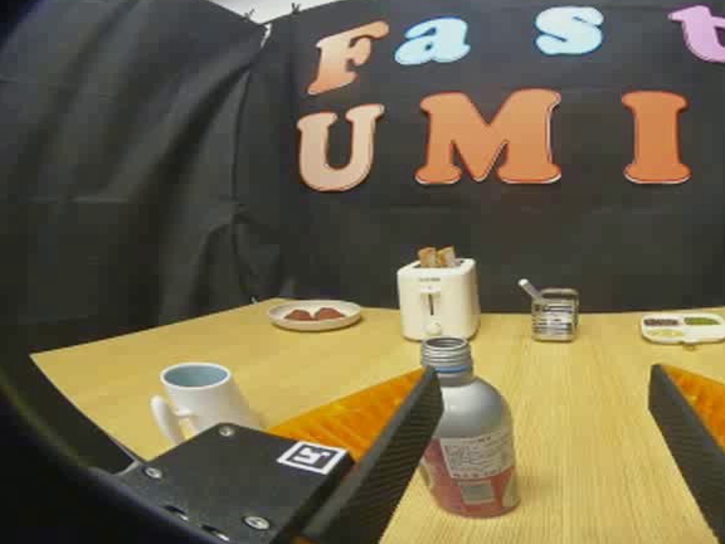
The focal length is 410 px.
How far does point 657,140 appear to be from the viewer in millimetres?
707

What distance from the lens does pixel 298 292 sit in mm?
1310

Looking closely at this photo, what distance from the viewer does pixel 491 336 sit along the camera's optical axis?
30.26 inches

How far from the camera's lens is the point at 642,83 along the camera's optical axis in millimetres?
701

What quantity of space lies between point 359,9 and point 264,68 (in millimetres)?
406

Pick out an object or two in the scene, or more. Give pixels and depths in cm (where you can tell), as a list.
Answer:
- bottle (468, 435): 22.7 cm
- white toaster (437, 299): 74.9 cm
- white cup (200, 398)
- flat dish (685, 328): 55.0 cm
- metal holder (554, 312): 65.4 cm
- small plate (315, 315): 97.1 cm

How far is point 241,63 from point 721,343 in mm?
1684

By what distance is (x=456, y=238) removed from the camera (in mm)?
1009

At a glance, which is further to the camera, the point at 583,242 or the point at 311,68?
the point at 311,68

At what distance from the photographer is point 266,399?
541 mm

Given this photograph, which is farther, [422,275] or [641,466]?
[422,275]

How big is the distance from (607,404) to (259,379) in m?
0.504

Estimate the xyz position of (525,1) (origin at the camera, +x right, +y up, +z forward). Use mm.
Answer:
(372, 866, 825)

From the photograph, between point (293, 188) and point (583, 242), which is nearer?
point (583, 242)

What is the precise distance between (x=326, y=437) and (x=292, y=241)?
121.7 centimetres

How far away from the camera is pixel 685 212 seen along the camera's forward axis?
69.8cm

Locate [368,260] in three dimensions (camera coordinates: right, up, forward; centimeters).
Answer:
(1.6, 3.8, 115.5)

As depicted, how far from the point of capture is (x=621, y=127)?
750 mm
